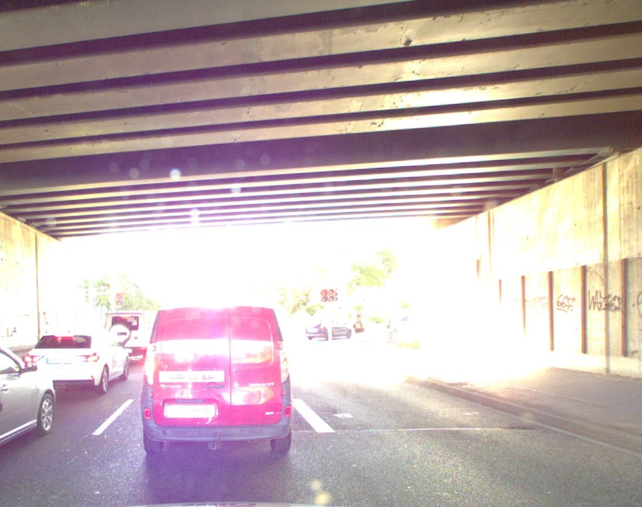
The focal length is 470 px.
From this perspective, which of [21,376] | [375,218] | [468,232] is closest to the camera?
[21,376]

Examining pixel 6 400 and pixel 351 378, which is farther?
pixel 351 378

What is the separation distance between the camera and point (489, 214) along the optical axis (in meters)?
16.5

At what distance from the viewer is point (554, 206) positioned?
13.7 metres

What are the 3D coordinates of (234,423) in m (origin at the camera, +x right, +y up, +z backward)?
(-0.95, -1.80, -4.80)

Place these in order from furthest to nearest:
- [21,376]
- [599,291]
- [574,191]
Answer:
1. [574,191]
2. [599,291]
3. [21,376]

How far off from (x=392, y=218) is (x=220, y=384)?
15.3 meters

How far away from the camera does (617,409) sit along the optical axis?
25.5 feet

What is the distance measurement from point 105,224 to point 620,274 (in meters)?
15.1

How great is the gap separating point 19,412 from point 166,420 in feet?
5.95

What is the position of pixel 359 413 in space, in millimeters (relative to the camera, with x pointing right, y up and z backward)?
(557, -2617, -7844)

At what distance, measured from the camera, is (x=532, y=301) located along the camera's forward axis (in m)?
14.3

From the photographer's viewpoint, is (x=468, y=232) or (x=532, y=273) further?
(x=468, y=232)

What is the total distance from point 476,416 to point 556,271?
6624 mm

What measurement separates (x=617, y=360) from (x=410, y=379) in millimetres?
4129

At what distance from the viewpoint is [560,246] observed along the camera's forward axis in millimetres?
13401

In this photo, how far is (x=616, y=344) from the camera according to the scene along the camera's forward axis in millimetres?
11670

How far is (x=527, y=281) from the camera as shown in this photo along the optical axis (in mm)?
14550

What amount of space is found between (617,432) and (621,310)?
576 cm

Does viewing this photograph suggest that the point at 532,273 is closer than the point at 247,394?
No

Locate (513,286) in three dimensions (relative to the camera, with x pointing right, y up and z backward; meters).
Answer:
(5.17, -1.04, -15.15)

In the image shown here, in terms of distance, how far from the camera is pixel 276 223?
19.2 m

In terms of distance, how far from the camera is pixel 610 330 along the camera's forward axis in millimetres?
11814
